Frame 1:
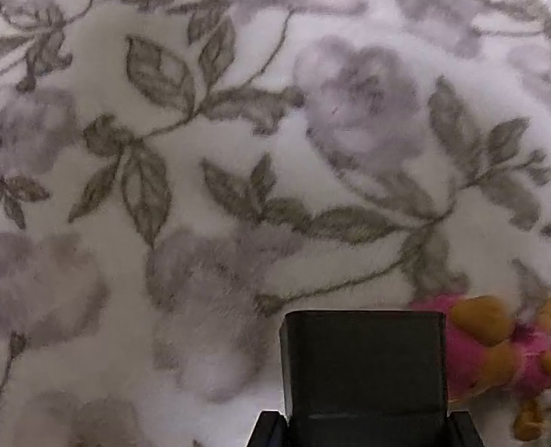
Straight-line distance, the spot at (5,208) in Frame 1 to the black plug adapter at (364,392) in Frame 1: 7 inches.
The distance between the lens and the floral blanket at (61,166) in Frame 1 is 7 inches.
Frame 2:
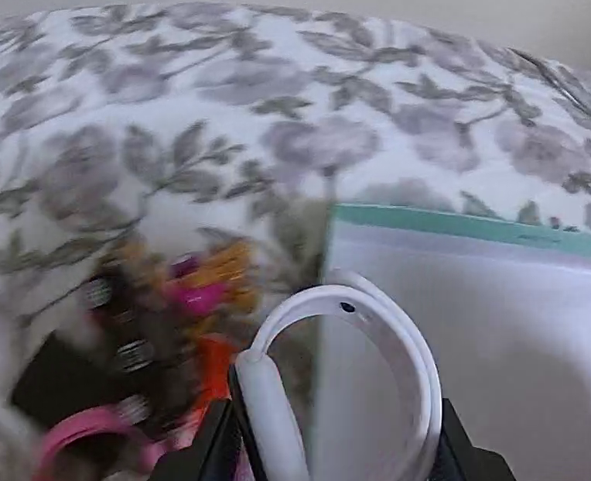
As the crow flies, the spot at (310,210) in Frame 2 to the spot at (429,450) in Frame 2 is 7 inches.
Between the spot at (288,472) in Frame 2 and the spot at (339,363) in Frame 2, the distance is 5 inches.
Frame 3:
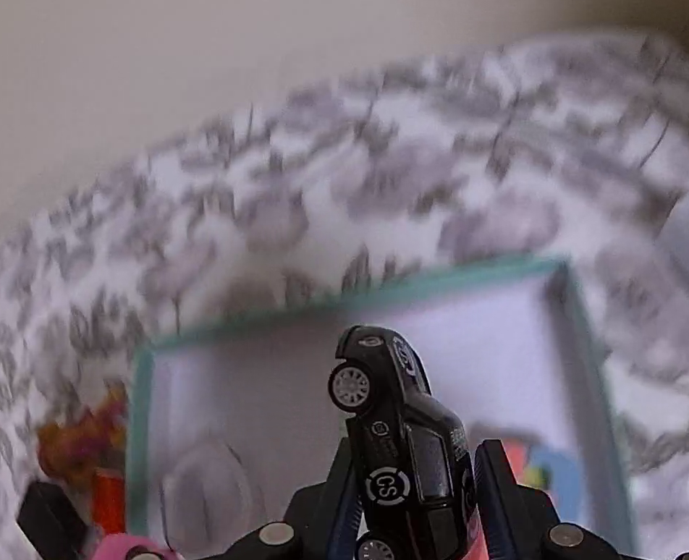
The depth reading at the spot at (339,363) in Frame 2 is 9 inches.
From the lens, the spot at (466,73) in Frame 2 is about 14 inches away.
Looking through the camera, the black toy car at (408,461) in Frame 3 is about 4 inches away.
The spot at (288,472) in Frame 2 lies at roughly 4 inches from the camera.
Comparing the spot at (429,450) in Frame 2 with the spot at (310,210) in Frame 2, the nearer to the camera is the spot at (429,450) in Frame 2.
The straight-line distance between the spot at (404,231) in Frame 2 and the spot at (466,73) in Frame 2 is 7 inches.
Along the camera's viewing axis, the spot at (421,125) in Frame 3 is 11 inches out.
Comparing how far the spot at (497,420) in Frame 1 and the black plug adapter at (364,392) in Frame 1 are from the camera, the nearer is the black plug adapter at (364,392) in Frame 1.
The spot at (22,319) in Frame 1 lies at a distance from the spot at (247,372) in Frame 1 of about 4 inches.
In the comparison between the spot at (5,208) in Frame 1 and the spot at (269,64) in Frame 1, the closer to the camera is the spot at (5,208) in Frame 1.
